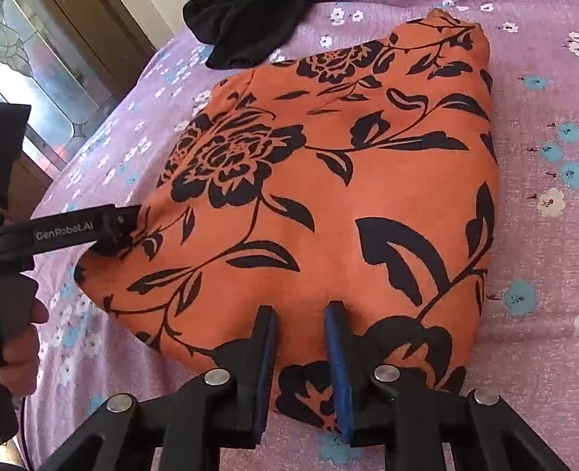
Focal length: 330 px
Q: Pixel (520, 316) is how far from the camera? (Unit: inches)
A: around 4.7 in
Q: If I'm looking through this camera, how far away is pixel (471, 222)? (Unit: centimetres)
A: around 11.2 cm
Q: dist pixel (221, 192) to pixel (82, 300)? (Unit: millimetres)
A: around 197 mm
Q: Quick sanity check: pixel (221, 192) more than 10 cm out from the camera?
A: yes
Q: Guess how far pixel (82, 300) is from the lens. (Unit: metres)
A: around 0.253 m
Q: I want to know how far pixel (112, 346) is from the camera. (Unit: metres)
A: around 0.204 m
